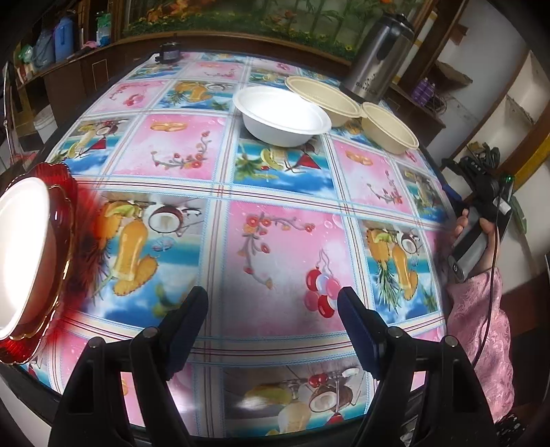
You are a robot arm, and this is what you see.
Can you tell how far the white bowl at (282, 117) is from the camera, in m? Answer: approximately 0.280 m
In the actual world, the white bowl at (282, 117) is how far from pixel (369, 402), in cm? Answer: approximately 36.3 cm
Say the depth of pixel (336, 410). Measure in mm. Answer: approximately 122 mm
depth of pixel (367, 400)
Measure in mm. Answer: approximately 129 mm
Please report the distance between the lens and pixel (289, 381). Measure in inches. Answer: approximately 5.1 in
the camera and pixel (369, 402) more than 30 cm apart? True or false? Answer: false
